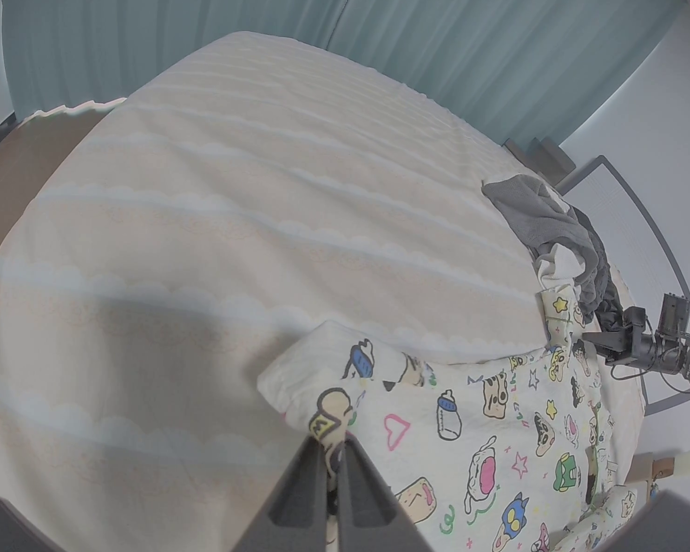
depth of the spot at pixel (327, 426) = 6.2 centimetres
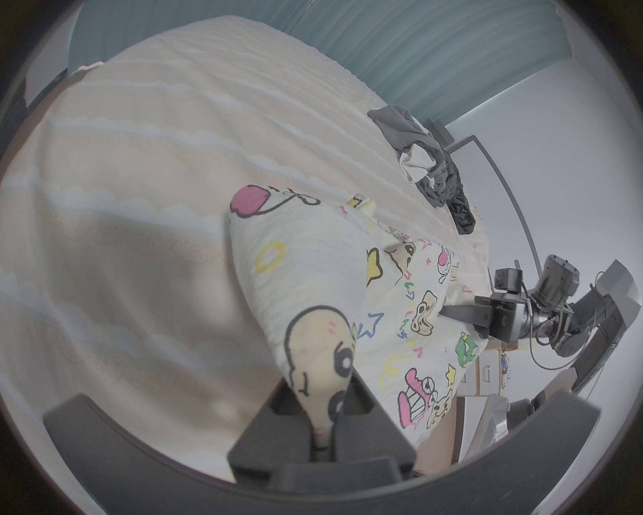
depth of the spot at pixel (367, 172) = 25.3 centimetres
